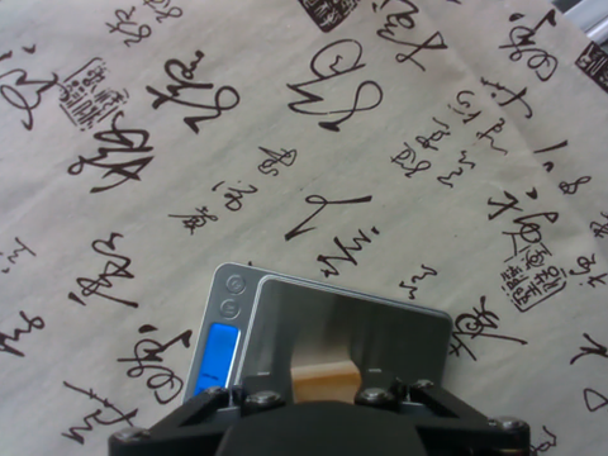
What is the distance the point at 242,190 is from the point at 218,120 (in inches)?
1.53

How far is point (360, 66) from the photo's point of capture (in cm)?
30.8

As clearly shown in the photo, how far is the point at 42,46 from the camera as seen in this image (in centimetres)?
30.1

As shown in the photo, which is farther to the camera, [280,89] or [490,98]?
[280,89]

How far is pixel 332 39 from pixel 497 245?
14.2 centimetres

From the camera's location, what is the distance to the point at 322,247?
0.304 meters

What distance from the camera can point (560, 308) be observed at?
297 mm

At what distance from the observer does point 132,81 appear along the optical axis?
303 millimetres

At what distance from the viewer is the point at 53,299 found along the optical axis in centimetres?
29.5

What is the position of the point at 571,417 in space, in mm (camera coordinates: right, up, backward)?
(142, -101, -300)

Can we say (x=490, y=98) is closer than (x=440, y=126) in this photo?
Yes

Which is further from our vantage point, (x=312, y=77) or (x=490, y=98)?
(x=312, y=77)

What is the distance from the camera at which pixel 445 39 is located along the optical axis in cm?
28.1

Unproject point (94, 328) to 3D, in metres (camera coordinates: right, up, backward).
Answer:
(-0.105, -0.051, -0.295)

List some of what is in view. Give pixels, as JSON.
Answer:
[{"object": "small wooden cube", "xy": [324, 378]}]

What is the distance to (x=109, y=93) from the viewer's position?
30.2 centimetres

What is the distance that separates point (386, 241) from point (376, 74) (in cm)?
9.1
